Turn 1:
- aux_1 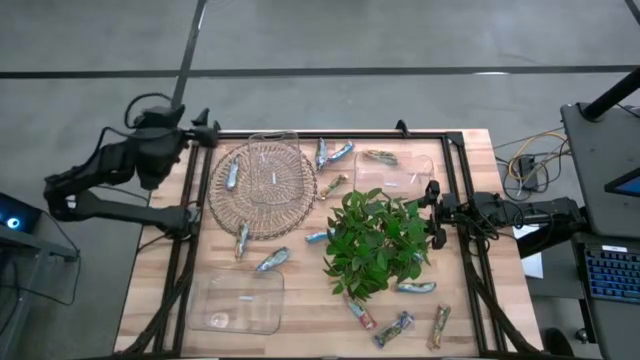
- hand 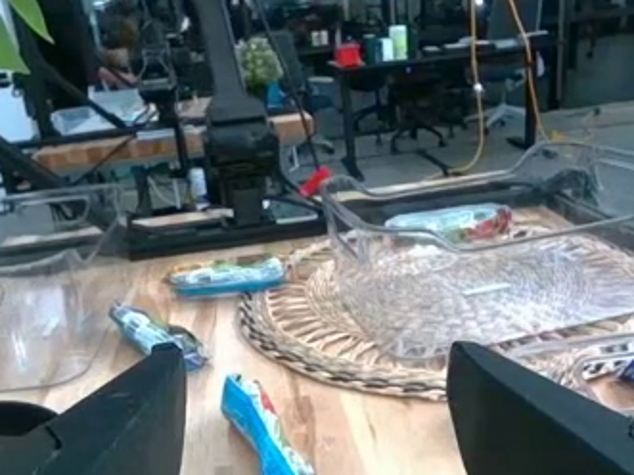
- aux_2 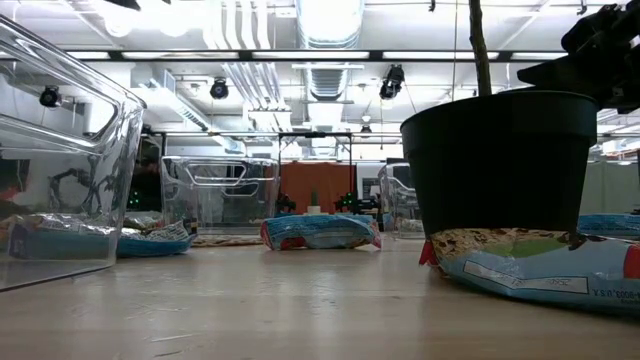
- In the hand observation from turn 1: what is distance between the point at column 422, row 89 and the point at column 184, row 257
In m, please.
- Approx. 4.59 m.
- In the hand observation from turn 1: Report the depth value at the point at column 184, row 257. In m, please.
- Approx. 0.74 m.
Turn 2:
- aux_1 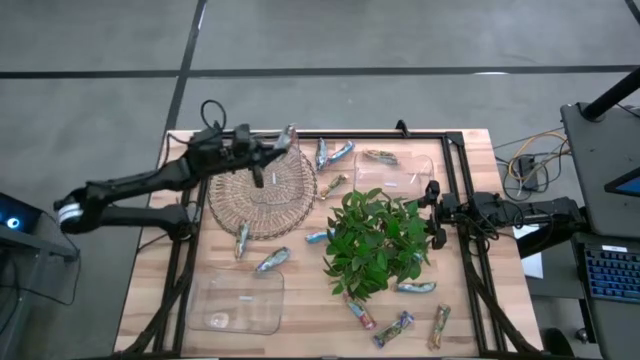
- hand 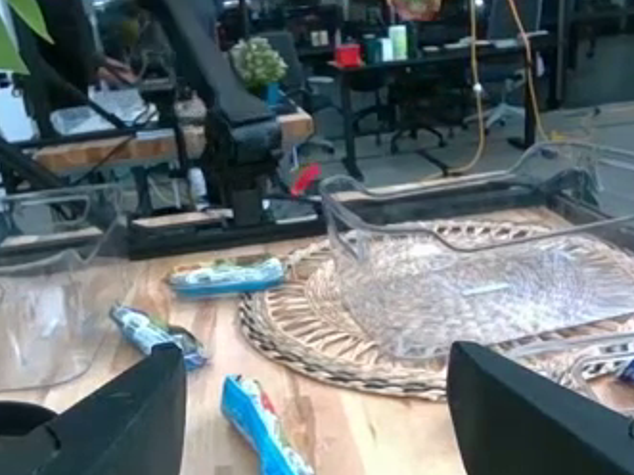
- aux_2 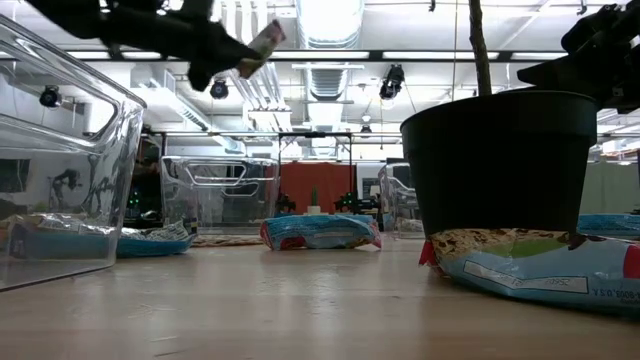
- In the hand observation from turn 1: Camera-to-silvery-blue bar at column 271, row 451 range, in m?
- Approx. 0.33 m.
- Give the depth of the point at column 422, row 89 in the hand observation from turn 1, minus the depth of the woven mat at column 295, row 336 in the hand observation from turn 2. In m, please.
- 4.55 m.
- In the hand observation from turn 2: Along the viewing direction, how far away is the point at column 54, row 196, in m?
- Approx. 0.72 m.
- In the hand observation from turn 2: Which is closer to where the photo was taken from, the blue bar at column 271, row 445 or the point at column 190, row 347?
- The blue bar at column 271, row 445.
